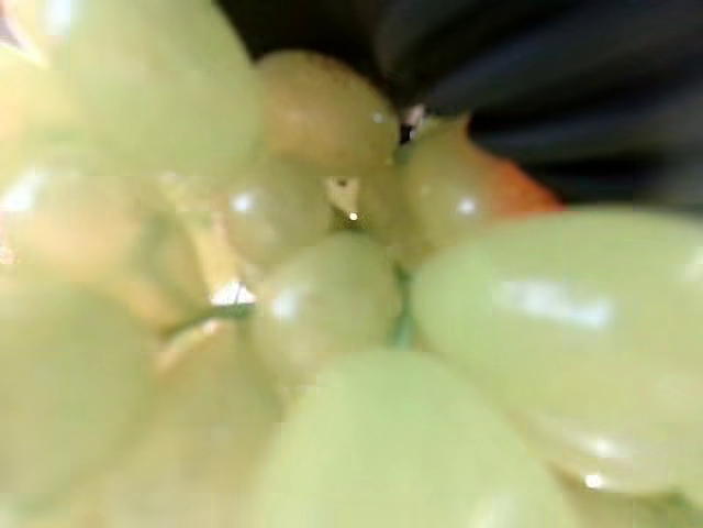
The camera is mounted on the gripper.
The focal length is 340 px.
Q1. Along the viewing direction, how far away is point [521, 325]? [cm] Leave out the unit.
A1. 5.3

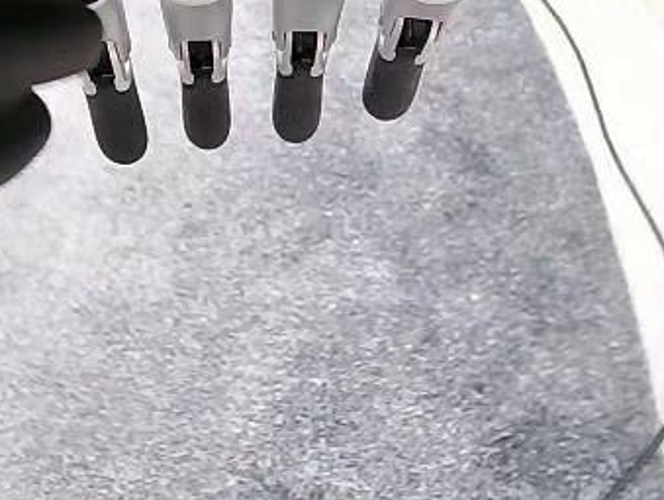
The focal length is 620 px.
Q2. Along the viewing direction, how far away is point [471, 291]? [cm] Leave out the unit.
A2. 64.8

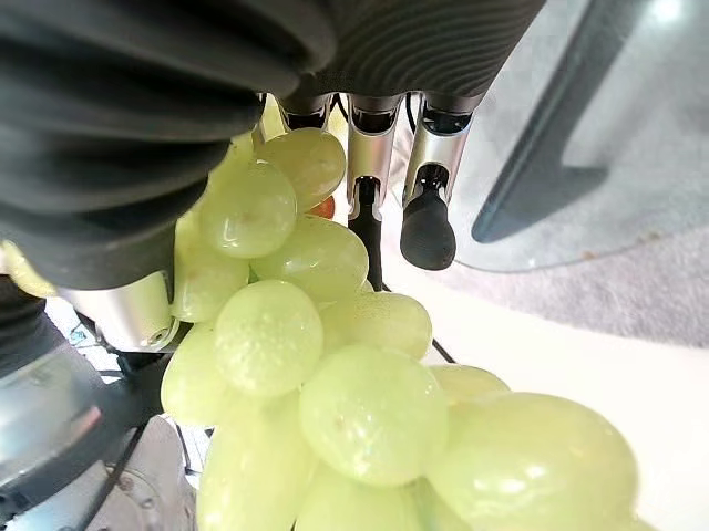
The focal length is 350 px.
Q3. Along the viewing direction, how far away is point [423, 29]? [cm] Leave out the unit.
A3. 7.0

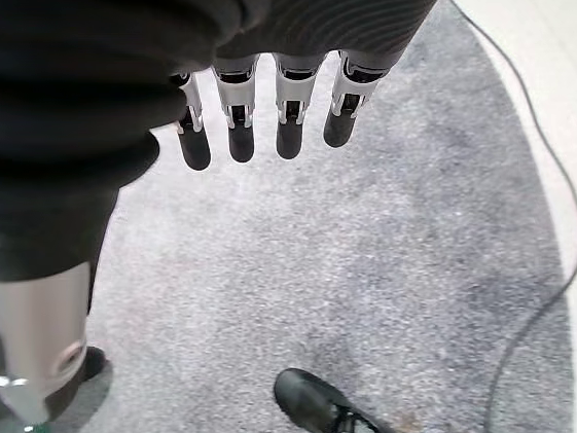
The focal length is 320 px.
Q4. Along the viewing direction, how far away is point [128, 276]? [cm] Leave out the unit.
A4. 64.8

